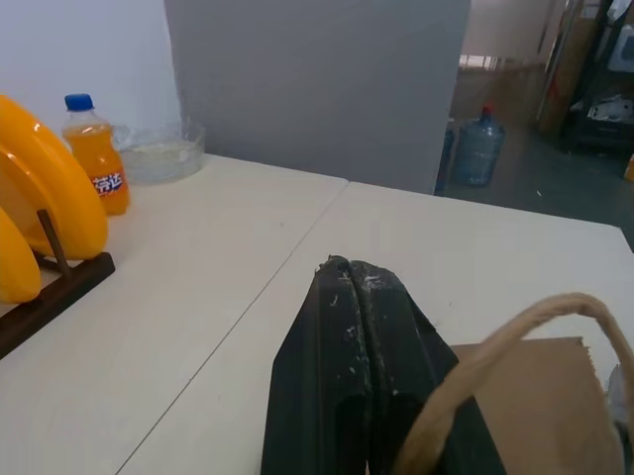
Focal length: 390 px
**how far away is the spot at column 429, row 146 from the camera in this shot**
roughly 75 centimeters

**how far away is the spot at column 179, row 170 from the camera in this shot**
roughly 67 centimeters

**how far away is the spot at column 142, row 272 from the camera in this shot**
roughly 45 centimeters

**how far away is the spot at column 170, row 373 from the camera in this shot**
roughly 33 centimeters

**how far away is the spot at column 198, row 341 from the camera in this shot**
roughly 36 centimeters

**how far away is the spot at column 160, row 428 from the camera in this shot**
roughly 29 centimeters

